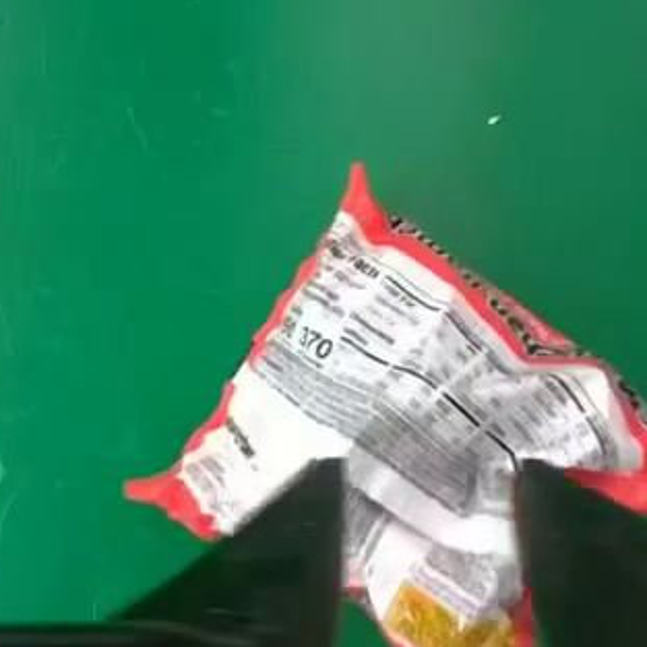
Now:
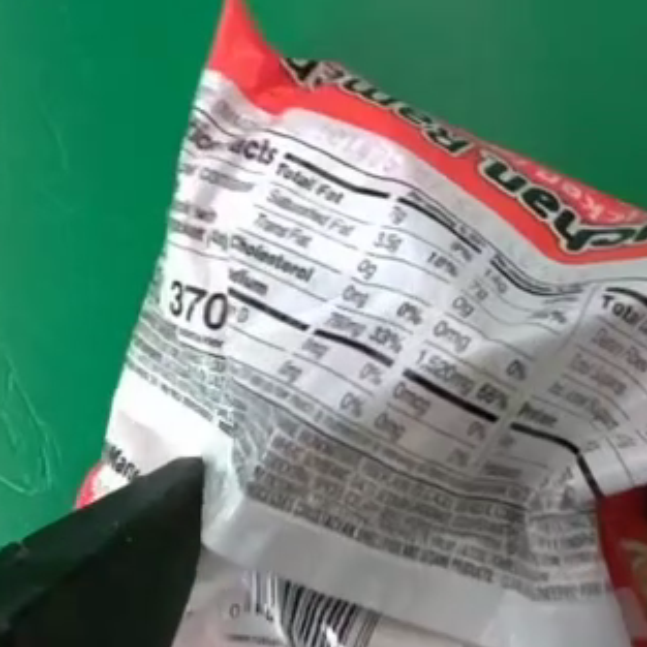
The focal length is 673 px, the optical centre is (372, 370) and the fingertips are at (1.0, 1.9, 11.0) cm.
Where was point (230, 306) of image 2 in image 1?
[335, 347]
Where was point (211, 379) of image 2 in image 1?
[314, 384]
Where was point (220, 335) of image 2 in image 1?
[324, 362]
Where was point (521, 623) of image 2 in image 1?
[466, 529]
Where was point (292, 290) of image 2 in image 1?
[382, 346]
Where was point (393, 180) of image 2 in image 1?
[442, 302]
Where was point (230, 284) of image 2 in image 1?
[344, 335]
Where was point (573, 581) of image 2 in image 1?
[495, 513]
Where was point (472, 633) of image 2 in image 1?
[441, 533]
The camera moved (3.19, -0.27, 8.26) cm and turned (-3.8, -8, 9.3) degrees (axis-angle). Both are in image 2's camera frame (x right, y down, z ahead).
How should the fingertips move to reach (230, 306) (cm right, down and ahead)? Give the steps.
Match in image 1: (335, 347)
Lens distortion: small
Corrected for the turn = (335, 347) rotated by (3.8, 8, -9.3) degrees = (422, 301)
Disparity in x = 422 - 230 = 192 px
Pixels from centre = 422 - 372 = 50 px
Depth = (focal length · move right - pixels from centre · move ahead) / disparity = (673 · 3.19 - 50 · 8.26) / 192 = (2146.87 - 413) / 192 = 1733.87 / 192 = 9.0 cm
Right of the camera = (x - centre x) · depth / focal length = (230 - 372) · 9.0 / 673 = -1.9 cm
Down from the camera = (y - centre y) · depth / focal length = (306 - 370) · 9.0 / 673 = -0.9 cm
Offset = (right, down, depth) - fingertips = (-1.9, -0.9, 9.0) - (1.0, 1.9, 11.0) = (-2.9, -2.8, -2.0) cm
Would the fingertips close on that exact spot? no
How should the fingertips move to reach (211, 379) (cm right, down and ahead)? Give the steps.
Match in image 1: (314, 384)
Lens distortion: small
Corrected for the turn = (314, 384) rotated by (3.8, 8, -9.3) degrees = (407, 341)
Disparity in x = 407 - 211 = 196 px
Pixels from centre = 407 - 372 = 35 px
Depth = (focal length · move right - pixels from centre · move ahead) / disparity = (673 · 3.19 - 35 · 8.26) / 196 = (2146.87 - 289.1) / 196 = 1857.77 / 196 = 9.5 cm
Right of the camera = (x - centre x) · depth / focal length = (211 - 372) · 9.5 / 673 = -2.3 cm
Down from the camera = (y - centre y) · depth / focal length = (379 - 370) · 9.5 / 673 = 0.1 cm
Offset = (right, down, depth) - fingertips = (-2.3, 0.1, 9.5) - (1.0, 1.9, 11.0) = (-3.3, -1.8, -1.5) cm
Would the fingertips close on that exact spot? no
